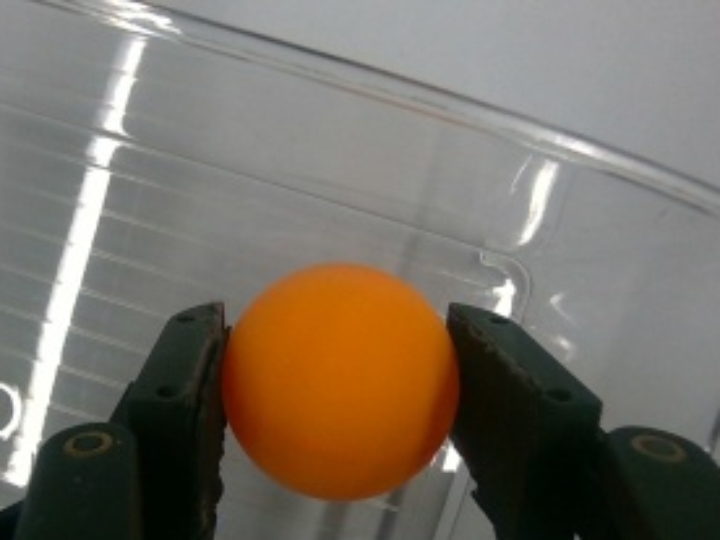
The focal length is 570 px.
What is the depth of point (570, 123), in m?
0.147
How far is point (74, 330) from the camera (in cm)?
15.2
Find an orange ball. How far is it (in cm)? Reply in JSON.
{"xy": [337, 369], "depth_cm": 7.7}
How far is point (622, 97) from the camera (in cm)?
14.6
